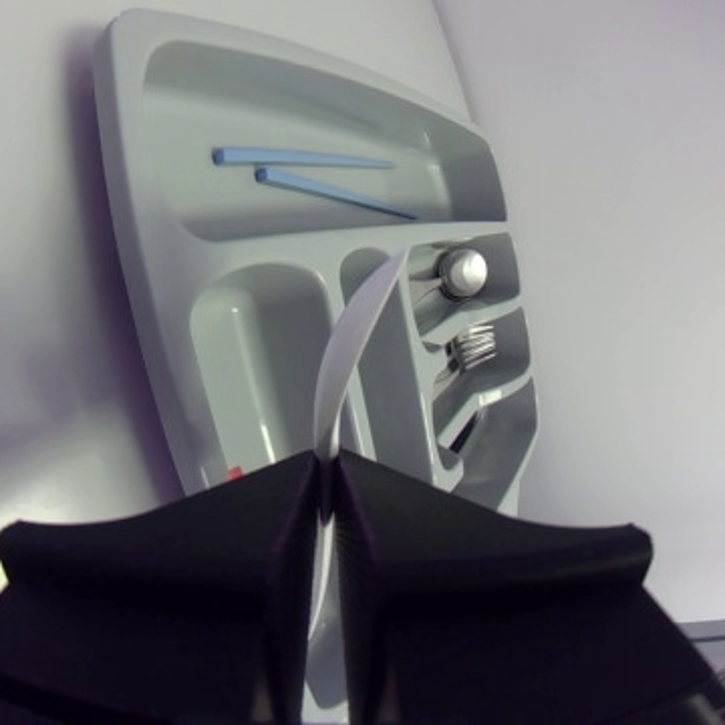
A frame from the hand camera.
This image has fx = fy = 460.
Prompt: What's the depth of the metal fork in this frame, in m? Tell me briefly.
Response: The depth is 0.380m.

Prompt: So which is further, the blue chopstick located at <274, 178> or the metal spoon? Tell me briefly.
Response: The metal spoon lies farther out.

